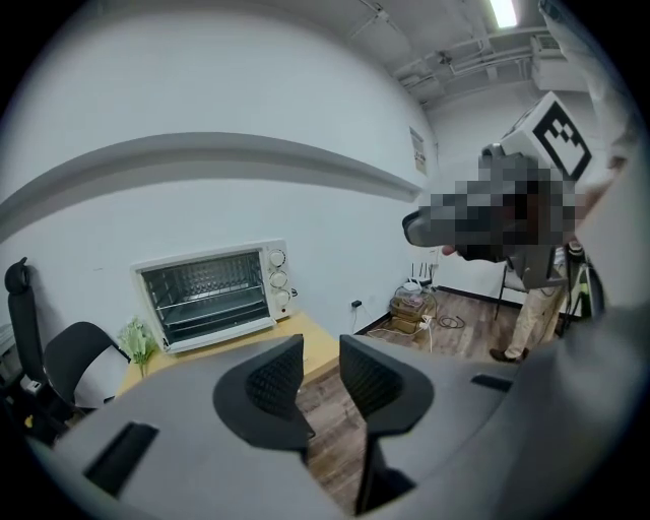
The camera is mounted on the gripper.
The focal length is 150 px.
The depth of the surface at column 379, row 214 exceeds that of the surface at column 194, row 295 by 2.8 feet.
Checking the surface at column 356, row 331 against the surface at column 313, row 204, the one with less depth is the surface at column 313, row 204.
The camera sees the surface at column 365, row 220 at a depth of 4.1 feet.
The segment joining the surface at column 356, row 331 and the surface at column 408, row 247 has a length of 3.8 feet.
